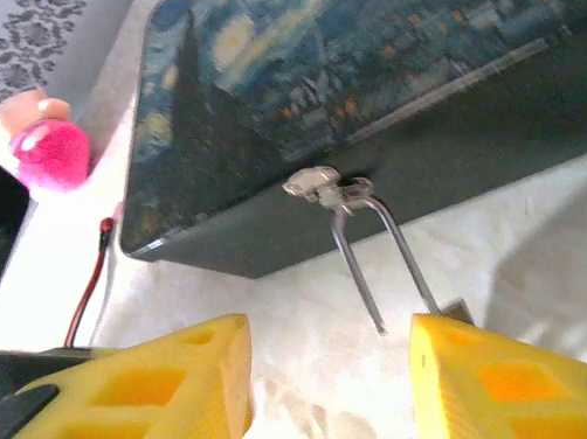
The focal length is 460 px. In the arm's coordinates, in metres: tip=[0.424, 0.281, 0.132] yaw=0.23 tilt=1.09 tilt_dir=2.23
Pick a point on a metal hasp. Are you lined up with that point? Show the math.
Metal hasp: at (317, 185)
Going straight down, the gripper lands at: (524, 368)
Error right in the image ≈ -0.039 m
Error up in the image ≈ 0.062 m
Image right, in the arm's axes = (cos(yaw), sin(yaw)) = (cos(0.23), sin(0.23)) = (0.974, 0.228)
Image up, in the arm's axes = (-sin(yaw), cos(yaw)) = (-0.228, 0.974)
Move = error right * image right + error up * image up = -0.039 * (0.974, 0.228) + 0.062 * (-0.228, 0.974) = (-0.052, 0.051) m
New position = tip + move = (0.424, 0.281) + (-0.052, 0.051) = (0.372, 0.332) m
Distance to move = sqrt((-0.052)^2 + 0.051^2) = 0.073 m
Lined up (within 0.02 m)? 0.073 >= 0.02, so no
